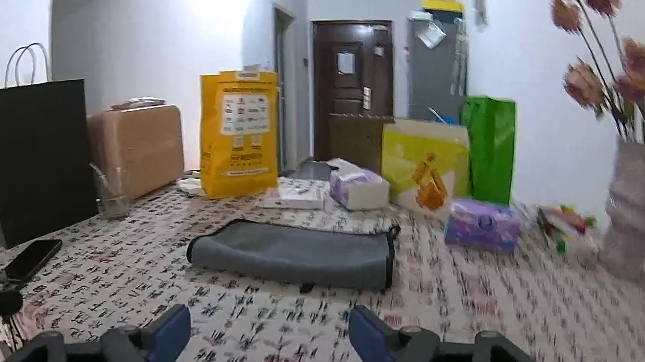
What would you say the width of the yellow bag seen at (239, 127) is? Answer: It's about 0.193 metres across.
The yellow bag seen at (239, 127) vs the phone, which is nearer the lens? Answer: Going with the phone.
